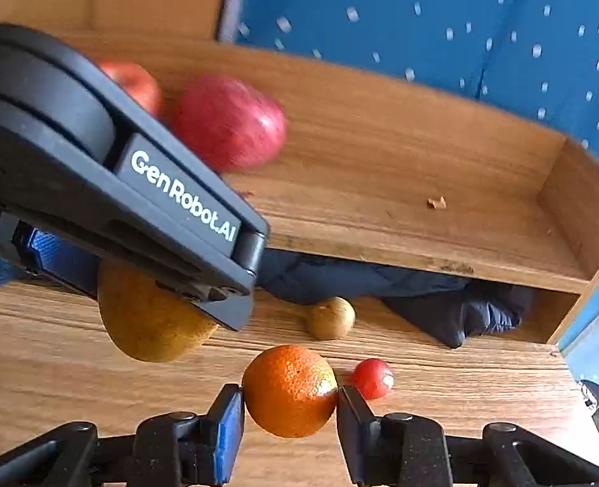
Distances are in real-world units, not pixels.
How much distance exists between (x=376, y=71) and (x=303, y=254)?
143mm

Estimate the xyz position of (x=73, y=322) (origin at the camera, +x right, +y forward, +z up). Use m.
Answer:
(-0.137, 0.260, -0.046)

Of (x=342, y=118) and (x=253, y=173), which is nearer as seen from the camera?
(x=253, y=173)

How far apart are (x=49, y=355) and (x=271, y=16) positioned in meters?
0.257

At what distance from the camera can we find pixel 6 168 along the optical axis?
73 millimetres

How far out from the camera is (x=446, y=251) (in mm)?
286

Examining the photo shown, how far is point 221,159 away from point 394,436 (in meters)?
0.214

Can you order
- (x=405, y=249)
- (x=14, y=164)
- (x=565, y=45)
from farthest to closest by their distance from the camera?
(x=565, y=45)
(x=405, y=249)
(x=14, y=164)

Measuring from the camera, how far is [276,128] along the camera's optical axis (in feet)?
0.922

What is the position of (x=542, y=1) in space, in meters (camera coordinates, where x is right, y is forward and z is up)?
(0.179, 0.285, 0.183)

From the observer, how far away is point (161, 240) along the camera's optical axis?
9.3cm

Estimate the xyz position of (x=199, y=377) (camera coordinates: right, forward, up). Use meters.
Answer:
(-0.056, 0.253, -0.074)

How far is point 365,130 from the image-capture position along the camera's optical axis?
34.0 cm

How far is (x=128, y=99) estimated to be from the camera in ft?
0.257

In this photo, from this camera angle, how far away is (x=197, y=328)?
0.566 feet

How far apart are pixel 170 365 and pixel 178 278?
0.505 feet

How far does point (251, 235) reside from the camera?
0.115 meters

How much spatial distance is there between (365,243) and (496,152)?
0.163 metres

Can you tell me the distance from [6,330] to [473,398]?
11.68 inches

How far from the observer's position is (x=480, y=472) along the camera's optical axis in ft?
0.277

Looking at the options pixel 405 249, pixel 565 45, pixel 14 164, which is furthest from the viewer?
pixel 565 45
